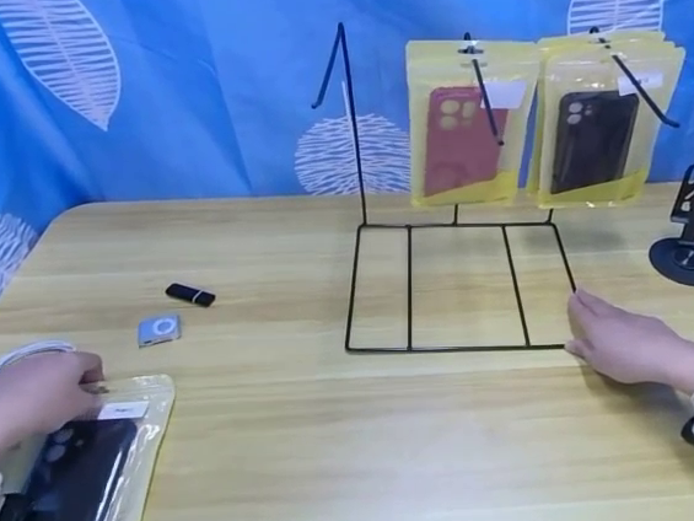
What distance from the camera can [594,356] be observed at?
1.676 ft

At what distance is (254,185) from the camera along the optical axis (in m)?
0.807

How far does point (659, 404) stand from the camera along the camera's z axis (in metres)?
0.512

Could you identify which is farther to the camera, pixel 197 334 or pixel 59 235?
pixel 59 235

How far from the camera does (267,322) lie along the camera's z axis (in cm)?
64.9

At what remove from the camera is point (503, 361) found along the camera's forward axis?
22.71 inches

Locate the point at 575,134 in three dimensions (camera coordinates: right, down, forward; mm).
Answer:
(226, -138, 532)

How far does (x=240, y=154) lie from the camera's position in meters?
0.760

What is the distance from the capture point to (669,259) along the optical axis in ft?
2.121

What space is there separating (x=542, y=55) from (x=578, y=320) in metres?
0.296

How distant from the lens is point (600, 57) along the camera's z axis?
1.568 feet

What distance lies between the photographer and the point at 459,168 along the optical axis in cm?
57.6

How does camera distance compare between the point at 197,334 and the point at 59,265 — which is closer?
the point at 197,334

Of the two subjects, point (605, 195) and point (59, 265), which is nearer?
point (605, 195)

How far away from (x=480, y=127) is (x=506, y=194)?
114mm

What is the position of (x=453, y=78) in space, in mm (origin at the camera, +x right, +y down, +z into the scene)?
(95, -182, 493)

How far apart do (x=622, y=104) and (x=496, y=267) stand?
257 millimetres

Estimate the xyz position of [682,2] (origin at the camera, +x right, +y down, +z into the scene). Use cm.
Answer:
(38.0, -32.5, 57.8)

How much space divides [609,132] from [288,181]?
1.424 ft

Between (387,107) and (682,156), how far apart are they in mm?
421

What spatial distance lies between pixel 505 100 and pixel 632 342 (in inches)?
10.64
